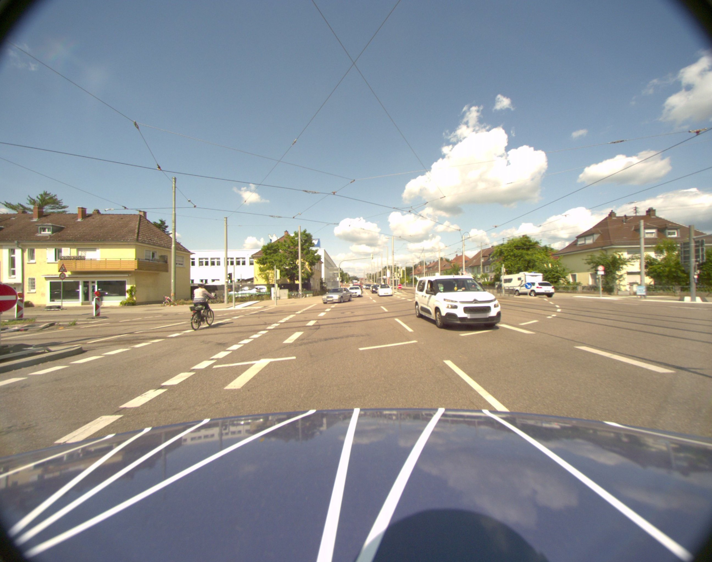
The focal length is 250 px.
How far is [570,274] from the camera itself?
1543 inches

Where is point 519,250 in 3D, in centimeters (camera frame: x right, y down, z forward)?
(2887, -601, 4450)

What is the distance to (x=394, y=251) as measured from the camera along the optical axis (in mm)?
38807

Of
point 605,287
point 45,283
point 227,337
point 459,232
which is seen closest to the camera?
point 227,337

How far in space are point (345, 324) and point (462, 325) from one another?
451 cm

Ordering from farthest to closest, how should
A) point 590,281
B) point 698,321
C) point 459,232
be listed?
point 590,281, point 459,232, point 698,321

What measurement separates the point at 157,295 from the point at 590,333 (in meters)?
35.5

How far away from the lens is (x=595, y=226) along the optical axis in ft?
123

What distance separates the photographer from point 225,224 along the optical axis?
23.9 m

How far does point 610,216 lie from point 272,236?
202 ft

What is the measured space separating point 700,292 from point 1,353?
48854 mm

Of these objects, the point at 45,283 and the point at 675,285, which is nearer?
the point at 45,283

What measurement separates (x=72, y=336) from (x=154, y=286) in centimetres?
2122

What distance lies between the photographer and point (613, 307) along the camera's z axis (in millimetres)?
15254

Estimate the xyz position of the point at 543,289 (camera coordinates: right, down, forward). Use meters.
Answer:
(17.87, 0.52, 24.03)

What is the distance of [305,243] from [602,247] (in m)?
39.4

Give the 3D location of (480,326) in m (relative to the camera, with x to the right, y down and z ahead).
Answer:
(4.26, 1.48, 8.67)

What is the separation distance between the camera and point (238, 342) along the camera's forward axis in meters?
7.44

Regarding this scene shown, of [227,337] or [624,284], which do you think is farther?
[624,284]

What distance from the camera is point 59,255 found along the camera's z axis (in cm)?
2468

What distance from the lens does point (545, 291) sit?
78.1ft

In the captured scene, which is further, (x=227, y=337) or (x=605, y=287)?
(x=605, y=287)

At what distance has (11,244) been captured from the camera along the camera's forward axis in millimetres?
24101
